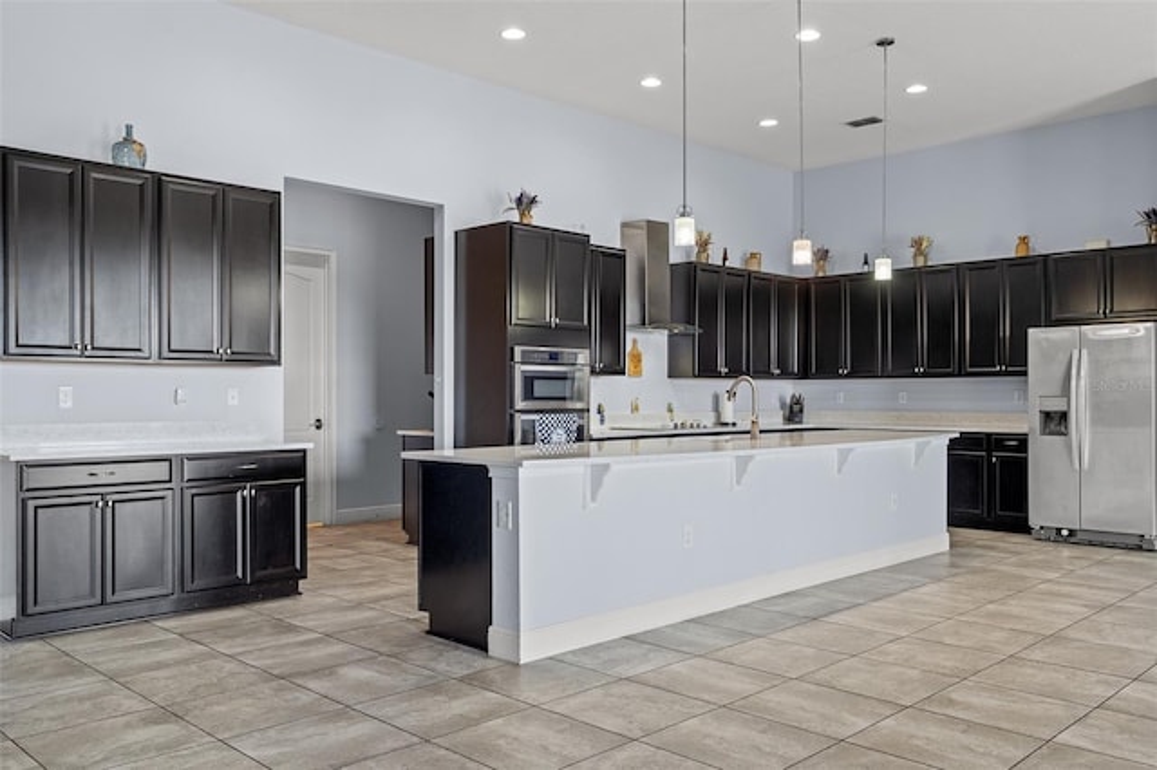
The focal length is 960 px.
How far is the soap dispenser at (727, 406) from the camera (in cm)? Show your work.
Edge pixels: (726, 391), (727, 425)
Physical size ≈ 32.4 cm
Apparent size = sqrt((727 - 726)^2 + (425 - 391)^2) = 34 px
Depth = focal length * physical size / apparent size = 960 * 32.4 / 34 = 914.8 cm
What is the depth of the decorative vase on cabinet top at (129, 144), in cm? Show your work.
Edge pixels: (129, 122), (129, 167)
Physical size ≈ 24.4 cm
Apparent size = 167 - 122 = 45 px
Depth = focal length * physical size / apparent size = 960 * 24.4 / 45 = 520.5 cm
